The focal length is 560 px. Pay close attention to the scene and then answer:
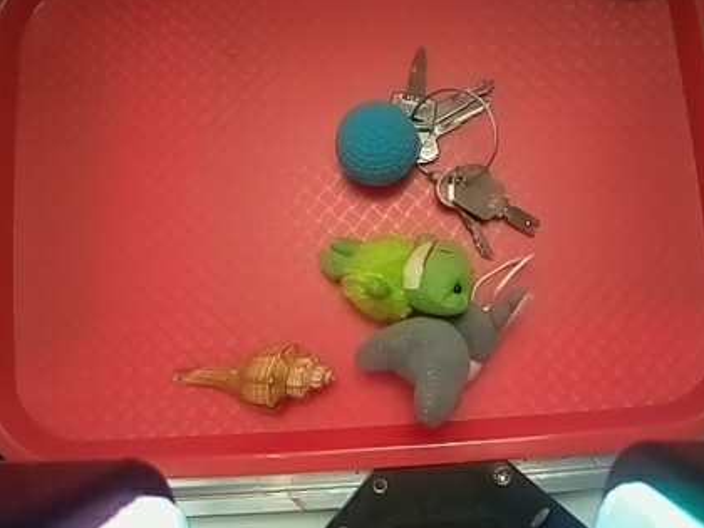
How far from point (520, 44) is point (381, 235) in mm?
135

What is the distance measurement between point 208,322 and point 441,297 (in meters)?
0.127

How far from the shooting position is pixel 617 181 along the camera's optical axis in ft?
0.969

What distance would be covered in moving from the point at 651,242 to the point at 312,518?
9.16 inches

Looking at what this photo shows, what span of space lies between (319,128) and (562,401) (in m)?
0.196

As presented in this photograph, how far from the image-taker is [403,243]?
272mm

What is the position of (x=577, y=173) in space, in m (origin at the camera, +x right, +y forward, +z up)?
(0.122, 0.297, 0.050)

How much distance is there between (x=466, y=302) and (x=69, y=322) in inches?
8.38

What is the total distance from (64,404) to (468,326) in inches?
8.59

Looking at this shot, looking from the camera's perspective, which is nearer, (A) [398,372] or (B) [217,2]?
(A) [398,372]

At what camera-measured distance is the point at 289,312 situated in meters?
0.295

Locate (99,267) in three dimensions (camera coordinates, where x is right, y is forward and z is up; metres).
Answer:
(-0.138, 0.305, -0.002)

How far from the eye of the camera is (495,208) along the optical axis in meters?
0.293

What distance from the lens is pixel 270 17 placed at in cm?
32.2

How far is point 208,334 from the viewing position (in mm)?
295

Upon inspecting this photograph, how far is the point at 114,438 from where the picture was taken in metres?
0.290

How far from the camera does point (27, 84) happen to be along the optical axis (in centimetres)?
32.5

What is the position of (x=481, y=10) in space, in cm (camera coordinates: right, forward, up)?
(7.4, 31.6, 14.5)

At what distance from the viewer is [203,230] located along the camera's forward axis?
30.4cm
